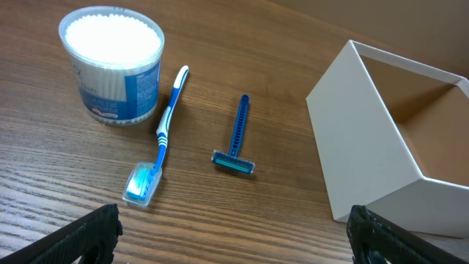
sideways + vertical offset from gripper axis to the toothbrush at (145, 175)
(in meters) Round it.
left 0.08 m / down 0.05 m
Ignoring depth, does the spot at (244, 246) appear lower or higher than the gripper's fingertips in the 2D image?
lower
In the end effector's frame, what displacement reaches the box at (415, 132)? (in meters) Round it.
right 0.28 m / down 0.09 m / forward 0.26 m
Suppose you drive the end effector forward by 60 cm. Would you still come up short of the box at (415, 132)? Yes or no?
no
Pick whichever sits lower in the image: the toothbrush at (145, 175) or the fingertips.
the fingertips
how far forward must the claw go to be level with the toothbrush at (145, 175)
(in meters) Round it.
0.10 m
